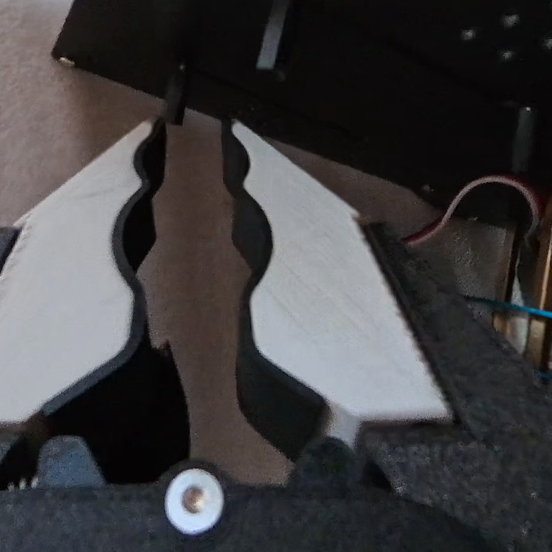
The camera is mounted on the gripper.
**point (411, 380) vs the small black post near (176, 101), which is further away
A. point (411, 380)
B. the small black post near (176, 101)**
B. the small black post near (176, 101)

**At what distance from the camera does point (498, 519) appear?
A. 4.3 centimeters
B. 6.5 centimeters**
B. 6.5 centimeters

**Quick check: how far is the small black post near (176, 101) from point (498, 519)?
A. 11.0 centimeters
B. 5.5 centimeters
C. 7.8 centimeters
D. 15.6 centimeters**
A. 11.0 centimeters

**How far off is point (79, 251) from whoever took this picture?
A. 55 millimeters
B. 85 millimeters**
B. 85 millimeters

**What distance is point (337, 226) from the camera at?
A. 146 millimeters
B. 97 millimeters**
B. 97 millimeters

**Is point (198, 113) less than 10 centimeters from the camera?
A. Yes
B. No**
B. No

